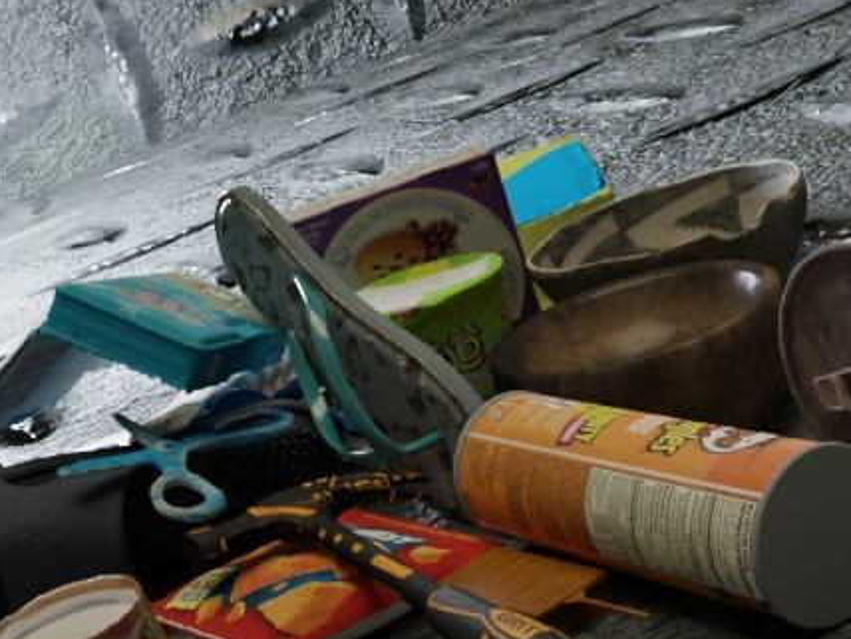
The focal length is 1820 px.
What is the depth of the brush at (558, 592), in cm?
82.2
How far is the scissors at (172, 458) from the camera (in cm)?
96.2
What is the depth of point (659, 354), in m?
0.949
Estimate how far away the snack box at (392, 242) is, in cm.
117.7
